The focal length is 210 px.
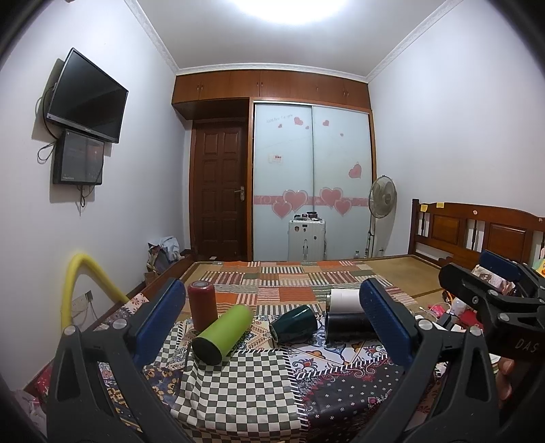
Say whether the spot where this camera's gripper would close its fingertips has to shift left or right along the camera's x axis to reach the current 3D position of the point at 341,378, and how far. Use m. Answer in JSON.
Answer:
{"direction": "right", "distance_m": 0.118}

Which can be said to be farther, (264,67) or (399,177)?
(264,67)

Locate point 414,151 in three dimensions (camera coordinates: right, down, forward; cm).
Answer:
(134.4, -64.6, 158.6)

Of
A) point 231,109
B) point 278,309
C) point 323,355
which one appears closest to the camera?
point 323,355

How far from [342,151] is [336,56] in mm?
1220

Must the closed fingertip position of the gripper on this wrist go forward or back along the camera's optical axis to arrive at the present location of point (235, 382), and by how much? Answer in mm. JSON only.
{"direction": "forward", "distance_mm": 139}

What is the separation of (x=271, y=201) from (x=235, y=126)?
4.471ft

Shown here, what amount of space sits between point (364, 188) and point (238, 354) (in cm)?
246.1

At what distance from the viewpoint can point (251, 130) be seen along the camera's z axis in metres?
2.245

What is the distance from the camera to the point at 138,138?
1536mm

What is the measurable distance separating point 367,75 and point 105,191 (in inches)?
126.13

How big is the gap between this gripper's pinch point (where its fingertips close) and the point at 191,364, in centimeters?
30.3

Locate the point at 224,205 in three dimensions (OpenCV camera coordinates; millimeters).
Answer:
(-693, -197, 2942)

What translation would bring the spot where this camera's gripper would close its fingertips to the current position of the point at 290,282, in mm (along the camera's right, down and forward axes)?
(103, 338, 1072)

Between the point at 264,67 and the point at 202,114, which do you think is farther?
the point at 202,114

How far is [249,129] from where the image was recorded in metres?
2.236

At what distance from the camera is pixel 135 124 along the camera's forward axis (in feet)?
4.735

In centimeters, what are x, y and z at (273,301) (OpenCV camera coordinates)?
(0.1, 39.6, 96.4)

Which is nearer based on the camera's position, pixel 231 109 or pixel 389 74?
pixel 389 74

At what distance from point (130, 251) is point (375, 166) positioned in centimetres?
284.0

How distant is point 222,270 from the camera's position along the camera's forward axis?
137.9 centimetres

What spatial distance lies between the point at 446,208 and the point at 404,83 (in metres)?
1.336

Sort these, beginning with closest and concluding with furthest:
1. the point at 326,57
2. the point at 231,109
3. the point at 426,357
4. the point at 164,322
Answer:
the point at 426,357
the point at 164,322
the point at 326,57
the point at 231,109

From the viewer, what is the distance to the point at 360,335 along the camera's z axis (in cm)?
36.8

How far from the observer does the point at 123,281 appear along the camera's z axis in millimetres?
1329

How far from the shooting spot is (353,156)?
2355 mm

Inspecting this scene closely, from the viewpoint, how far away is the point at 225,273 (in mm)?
1318
